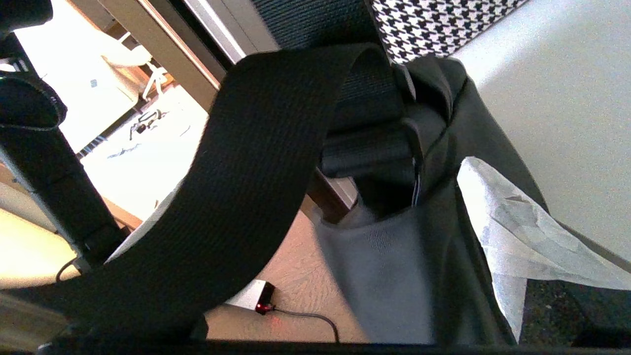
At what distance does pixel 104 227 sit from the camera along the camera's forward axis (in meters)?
0.439

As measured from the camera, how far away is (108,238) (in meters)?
0.445

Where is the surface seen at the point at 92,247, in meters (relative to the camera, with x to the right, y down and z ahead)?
(-0.307, 0.095, 0.429)

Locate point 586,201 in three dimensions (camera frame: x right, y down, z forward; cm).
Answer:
(24.2, 2.1, 28.0)

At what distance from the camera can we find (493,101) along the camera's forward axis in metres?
0.400

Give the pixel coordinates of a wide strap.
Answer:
[246,187]

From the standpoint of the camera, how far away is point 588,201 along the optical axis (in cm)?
27.9

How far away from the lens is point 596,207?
0.896ft

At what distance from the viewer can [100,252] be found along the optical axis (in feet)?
1.435

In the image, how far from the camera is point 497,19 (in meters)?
0.411

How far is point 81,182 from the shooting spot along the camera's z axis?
0.410 meters
